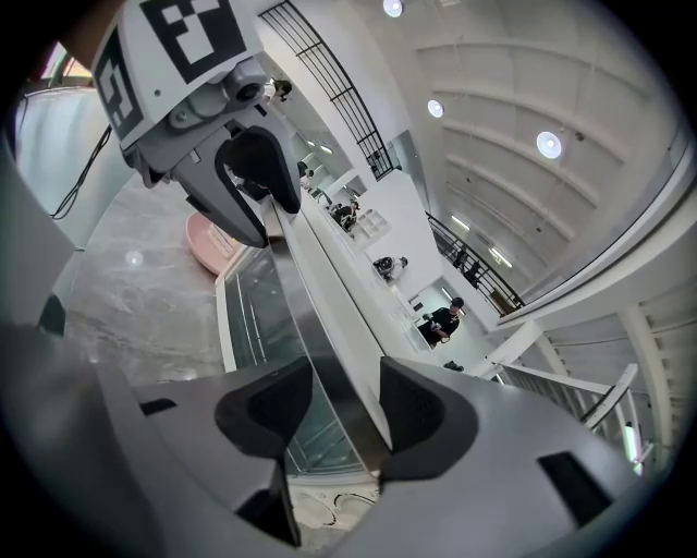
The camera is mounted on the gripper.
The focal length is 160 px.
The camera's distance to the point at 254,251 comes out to 24.7 cm.
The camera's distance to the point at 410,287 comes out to 336.3 cm.
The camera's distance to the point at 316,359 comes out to 9.0 cm.
